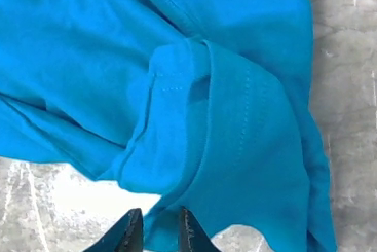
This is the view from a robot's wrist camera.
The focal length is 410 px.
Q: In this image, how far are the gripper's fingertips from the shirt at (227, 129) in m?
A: 0.05 metres.
